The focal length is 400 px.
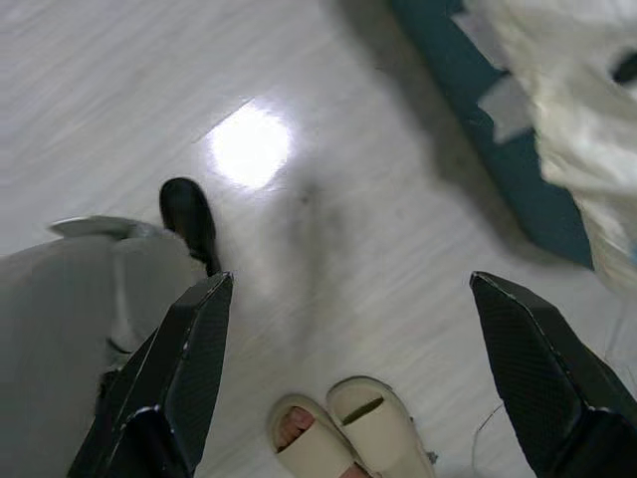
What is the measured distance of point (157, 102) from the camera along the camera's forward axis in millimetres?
602

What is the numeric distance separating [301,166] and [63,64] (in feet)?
1.230

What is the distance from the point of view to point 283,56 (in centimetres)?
62.0

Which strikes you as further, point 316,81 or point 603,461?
point 316,81

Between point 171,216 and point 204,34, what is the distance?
278mm

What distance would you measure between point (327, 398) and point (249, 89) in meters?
0.519

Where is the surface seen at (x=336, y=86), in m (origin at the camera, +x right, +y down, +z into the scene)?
(0.029, -0.238, 0.641)

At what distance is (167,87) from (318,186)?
10.78 inches

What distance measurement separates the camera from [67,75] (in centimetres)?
58.1

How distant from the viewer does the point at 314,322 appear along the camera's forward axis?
0.670 meters

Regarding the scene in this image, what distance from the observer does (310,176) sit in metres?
0.638

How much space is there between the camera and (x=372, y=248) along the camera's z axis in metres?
0.675

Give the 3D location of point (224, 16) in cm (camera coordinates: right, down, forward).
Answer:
(-14.2, -32.9, 60.1)

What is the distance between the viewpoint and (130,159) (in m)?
0.605

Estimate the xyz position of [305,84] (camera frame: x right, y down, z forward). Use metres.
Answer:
(-0.022, -0.238, 0.632)

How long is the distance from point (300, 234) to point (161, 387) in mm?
582

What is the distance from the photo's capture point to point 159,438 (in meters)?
0.070

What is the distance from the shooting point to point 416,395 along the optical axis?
71.1 centimetres

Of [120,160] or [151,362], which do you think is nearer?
[151,362]

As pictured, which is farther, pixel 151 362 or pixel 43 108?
pixel 43 108

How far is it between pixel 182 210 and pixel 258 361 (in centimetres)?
27.5
